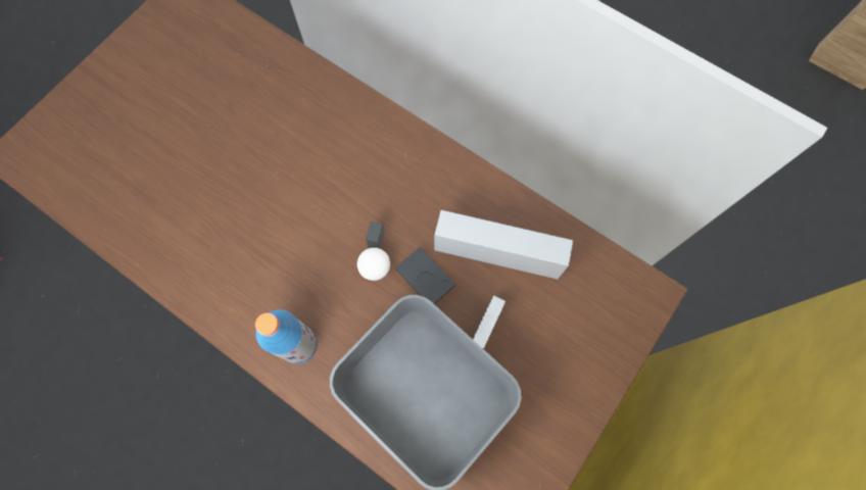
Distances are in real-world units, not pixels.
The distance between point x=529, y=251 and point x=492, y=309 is 12 centimetres.
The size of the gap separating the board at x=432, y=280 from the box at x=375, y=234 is 5 centimetres.
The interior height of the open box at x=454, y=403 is 12 centimetres.
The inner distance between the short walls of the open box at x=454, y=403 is 24 centimetres.
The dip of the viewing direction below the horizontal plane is 72 degrees.
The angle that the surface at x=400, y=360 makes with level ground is 0 degrees.
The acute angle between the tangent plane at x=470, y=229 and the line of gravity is 90 degrees.
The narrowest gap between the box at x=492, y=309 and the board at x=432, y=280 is 7 centimetres.
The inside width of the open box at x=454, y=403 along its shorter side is 20 centimetres.
